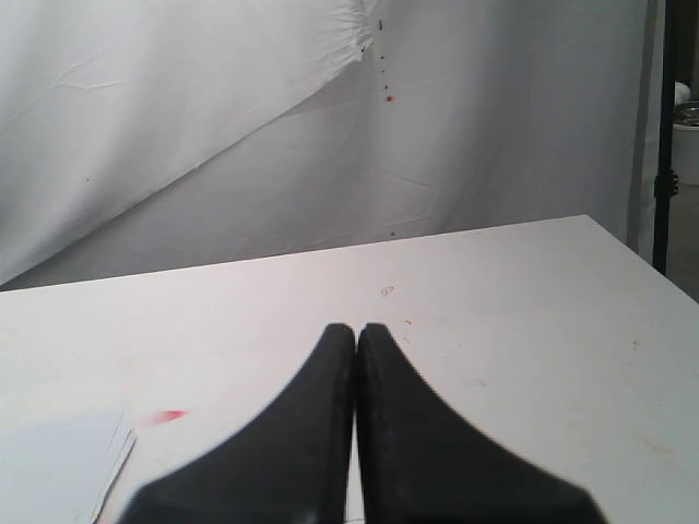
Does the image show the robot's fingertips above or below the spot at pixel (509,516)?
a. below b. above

b

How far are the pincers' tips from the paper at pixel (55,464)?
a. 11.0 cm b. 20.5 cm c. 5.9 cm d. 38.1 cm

d

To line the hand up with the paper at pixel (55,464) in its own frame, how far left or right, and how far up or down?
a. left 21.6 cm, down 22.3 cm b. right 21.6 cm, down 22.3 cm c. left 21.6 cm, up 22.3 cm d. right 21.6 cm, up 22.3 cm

a

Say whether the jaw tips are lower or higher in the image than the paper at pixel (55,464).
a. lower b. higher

b

